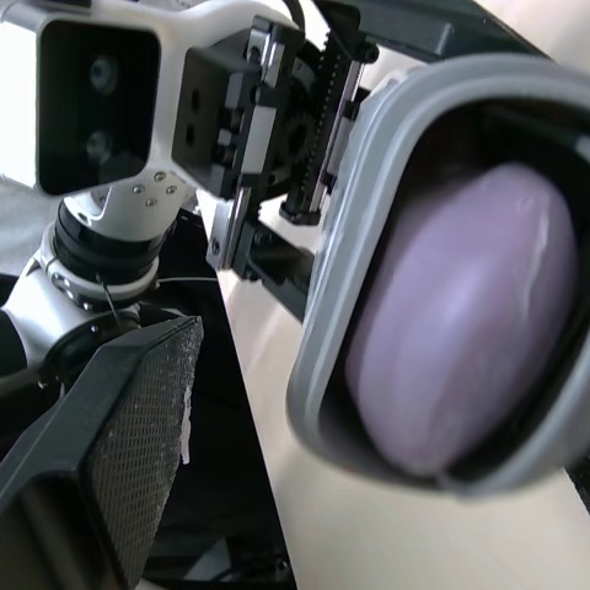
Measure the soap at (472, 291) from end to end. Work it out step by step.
Physical size: about 4.0 cm
Endpoints: (403, 468), (522, 166)
Apparent size = sqrt((522 - 403)^2 + (468 - 166)^2) = 325 px
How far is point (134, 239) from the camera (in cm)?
23.2
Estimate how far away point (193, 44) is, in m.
0.123
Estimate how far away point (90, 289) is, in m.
0.254
